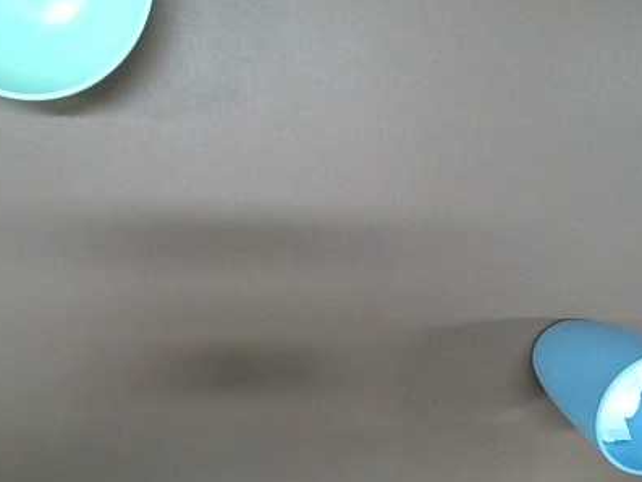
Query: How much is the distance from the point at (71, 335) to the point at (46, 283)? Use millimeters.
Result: 39 millimeters
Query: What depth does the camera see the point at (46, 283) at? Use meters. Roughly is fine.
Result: 0.40 meters
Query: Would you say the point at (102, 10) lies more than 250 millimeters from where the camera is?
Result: yes
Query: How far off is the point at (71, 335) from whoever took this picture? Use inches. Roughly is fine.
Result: 16 inches
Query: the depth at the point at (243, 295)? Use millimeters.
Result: 426 millimeters
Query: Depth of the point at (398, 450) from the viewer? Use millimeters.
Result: 466 millimeters
